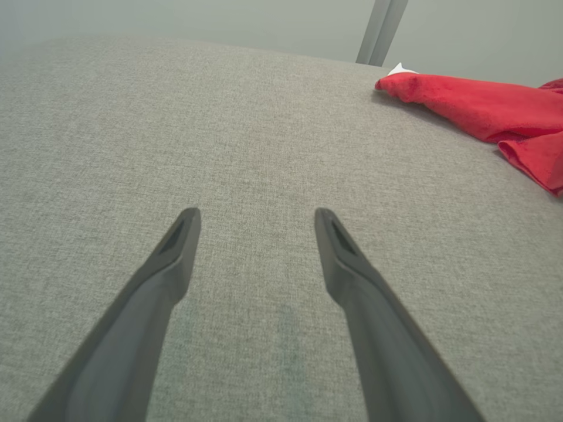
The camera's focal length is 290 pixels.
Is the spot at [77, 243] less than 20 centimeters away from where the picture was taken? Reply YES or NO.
YES
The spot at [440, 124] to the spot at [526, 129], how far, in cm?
6.4
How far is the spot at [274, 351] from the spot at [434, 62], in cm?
79.3
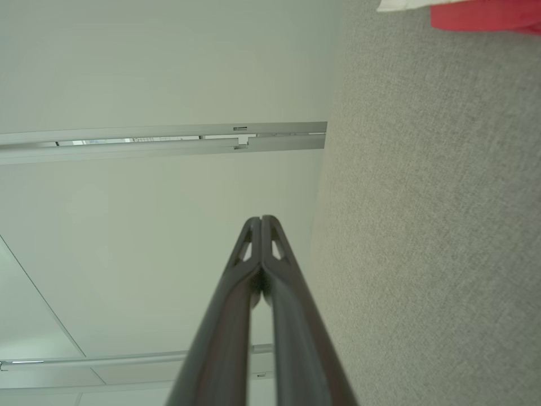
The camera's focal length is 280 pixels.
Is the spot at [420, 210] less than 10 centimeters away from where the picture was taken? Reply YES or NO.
NO
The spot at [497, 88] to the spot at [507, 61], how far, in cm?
1.2
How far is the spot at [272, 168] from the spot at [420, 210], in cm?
58.2
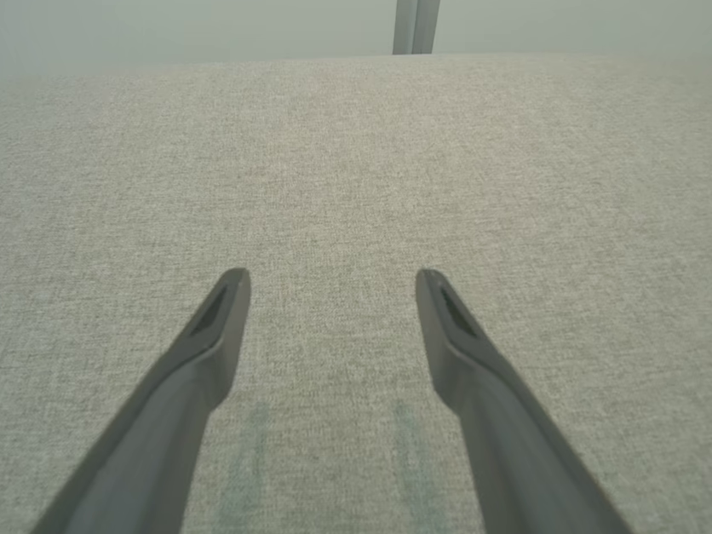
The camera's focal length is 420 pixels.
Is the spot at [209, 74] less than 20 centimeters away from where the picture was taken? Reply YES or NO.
NO
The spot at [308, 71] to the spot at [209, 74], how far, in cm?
8.0
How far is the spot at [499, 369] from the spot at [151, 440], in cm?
6.0
